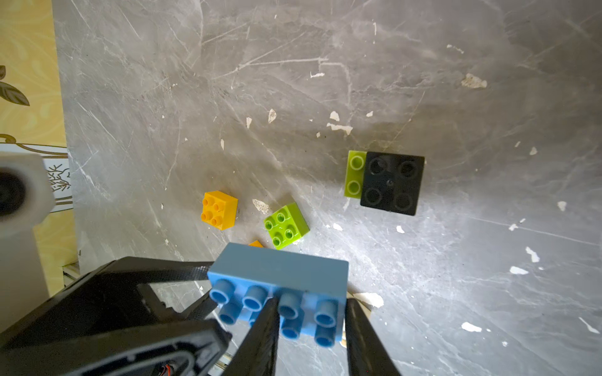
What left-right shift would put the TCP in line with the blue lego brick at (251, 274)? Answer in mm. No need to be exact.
Estimate: 26 mm left.
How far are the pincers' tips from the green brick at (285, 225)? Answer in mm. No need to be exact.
Close to 108 mm.
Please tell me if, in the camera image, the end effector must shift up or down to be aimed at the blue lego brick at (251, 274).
I'd say up.
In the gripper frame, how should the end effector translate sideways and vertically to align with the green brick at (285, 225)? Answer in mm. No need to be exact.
Go 22 mm left and 30 mm down.
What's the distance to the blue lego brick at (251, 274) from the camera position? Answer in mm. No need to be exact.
I'd say 96 mm.
